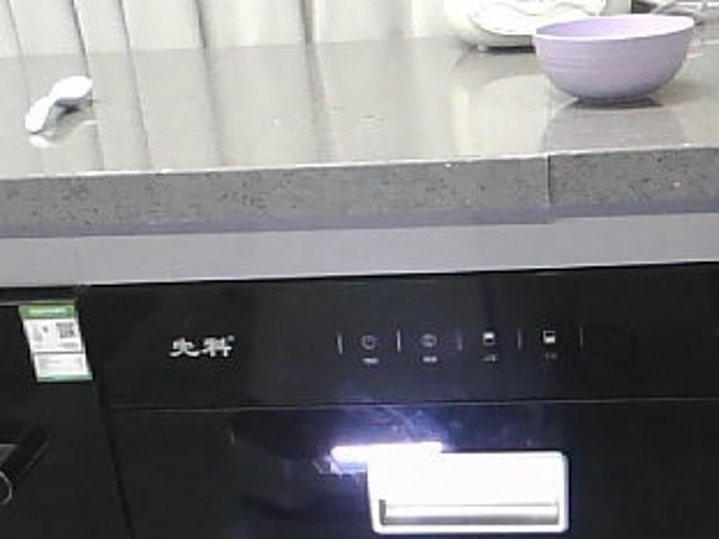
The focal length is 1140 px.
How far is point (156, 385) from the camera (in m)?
0.93
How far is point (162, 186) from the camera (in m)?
0.85
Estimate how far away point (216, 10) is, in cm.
144.8
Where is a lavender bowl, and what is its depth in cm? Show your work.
Pixel: (606, 58)
Opposite edges: (542, 66), (686, 50)
Size in pixels = √((686 − 542)² + (66 − 50)²) = 145 px
Actual size ≈ 11.6 cm
Distance = focal length × actual size / size in pixels = 1140 × 11.6 / 145 = 91.2 cm
